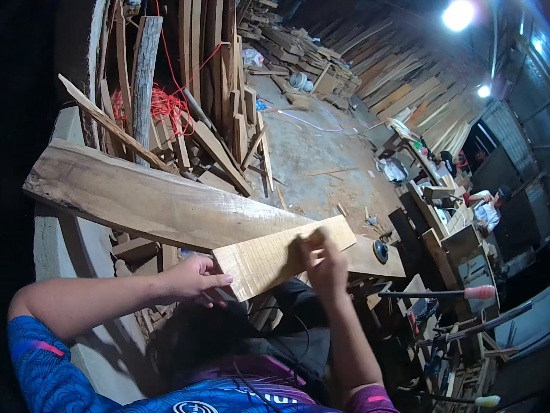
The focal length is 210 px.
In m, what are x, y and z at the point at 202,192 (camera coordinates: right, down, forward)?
(-0.151, -0.029, 0.426)

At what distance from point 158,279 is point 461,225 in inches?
60.22

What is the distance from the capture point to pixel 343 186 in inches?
80.45

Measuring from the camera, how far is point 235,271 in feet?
1.159

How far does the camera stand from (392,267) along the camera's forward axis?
0.704 m

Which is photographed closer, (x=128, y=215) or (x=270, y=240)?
(x=128, y=215)

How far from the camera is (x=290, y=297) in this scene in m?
0.775

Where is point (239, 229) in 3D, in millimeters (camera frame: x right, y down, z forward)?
(-72, 47, 428)

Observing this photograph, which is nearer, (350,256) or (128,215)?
(128,215)

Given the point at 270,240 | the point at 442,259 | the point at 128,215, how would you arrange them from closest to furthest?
the point at 128,215 < the point at 270,240 < the point at 442,259

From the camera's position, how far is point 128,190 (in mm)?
326

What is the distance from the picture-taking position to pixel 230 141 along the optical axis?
1.454 metres

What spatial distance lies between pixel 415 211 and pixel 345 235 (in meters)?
0.514

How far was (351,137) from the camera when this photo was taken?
2806mm

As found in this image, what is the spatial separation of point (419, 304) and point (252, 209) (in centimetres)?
66.8

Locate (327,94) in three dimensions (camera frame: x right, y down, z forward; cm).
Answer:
(86.3, -183.2, 305.1)

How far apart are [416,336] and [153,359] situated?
107.8 cm

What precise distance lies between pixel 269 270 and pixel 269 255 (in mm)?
34

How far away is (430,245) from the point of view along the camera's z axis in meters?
0.756

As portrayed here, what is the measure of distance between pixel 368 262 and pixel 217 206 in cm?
50.5

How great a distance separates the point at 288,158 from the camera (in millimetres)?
1871

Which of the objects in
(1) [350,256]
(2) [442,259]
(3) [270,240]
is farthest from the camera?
(2) [442,259]

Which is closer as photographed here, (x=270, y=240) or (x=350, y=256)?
(x=270, y=240)
